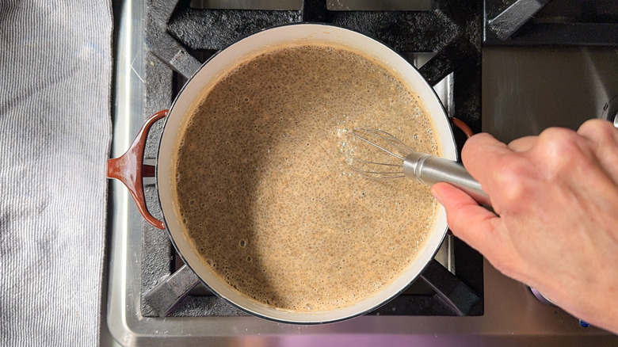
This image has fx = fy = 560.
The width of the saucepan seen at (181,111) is twenty-two centimetres.
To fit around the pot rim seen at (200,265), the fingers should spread twenty-one centimetres.
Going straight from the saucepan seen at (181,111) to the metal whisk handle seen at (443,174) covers twenty-one centimetres.
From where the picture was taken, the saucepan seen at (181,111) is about forty-two centimetres away.
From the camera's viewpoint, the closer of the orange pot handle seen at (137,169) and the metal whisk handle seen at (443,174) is the metal whisk handle.
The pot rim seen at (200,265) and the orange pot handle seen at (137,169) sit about nine centimetres from each other.
